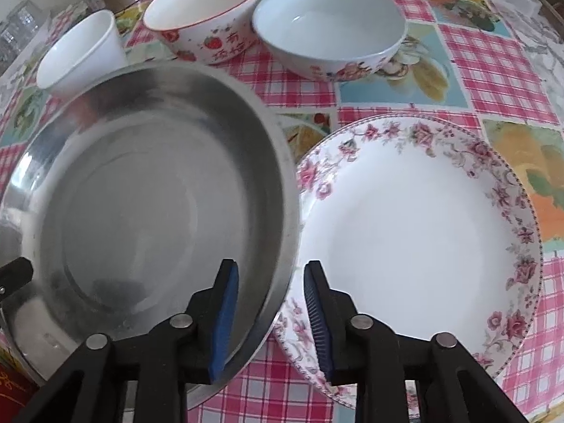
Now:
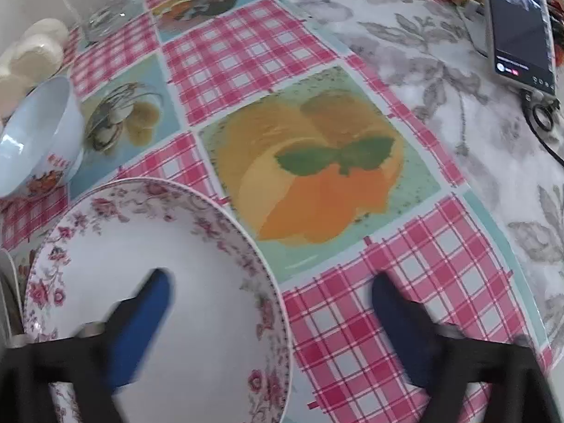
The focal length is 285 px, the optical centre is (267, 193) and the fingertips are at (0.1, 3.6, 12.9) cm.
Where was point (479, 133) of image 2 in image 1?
out of view
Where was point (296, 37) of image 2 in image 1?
[537, 91]
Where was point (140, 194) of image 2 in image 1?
[463, 144]
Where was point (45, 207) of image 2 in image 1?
[294, 90]
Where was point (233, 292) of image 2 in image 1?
[499, 250]
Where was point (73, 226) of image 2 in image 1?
[382, 132]
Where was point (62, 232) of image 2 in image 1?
[368, 130]
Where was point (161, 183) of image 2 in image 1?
[489, 148]
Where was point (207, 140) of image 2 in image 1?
[488, 130]
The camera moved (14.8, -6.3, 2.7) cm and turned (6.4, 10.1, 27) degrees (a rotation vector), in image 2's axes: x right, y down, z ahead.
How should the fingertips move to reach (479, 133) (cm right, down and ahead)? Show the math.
Match in image 1: out of view, so can't triangulate
Estimated depth ≈ 14.9 cm
Right of the camera ≈ 14.1 cm
Down from the camera ≈ -4.0 cm
Offset = (right, down, depth) - fingertips = (14.1, -4.0, 14.9) - (0.1, 3.6, 12.9) = (14.0, -7.6, 2.0) cm
Is that point where the fingertips would close? no
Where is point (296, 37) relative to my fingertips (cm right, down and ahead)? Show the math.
Match in image 1: (537, 91)
Lens distortion: too large to triangulate
Estimated depth ≈ 21.0 cm
Right of the camera ≈ 2.4 cm
Down from the camera ≈ -12.9 cm
Offset = (right, down, depth) - fingertips = (2.4, -12.9, 21.0) - (0.1, 3.6, 12.9) = (2.3, -16.5, 8.1) cm
Is that point where the fingertips would close? no
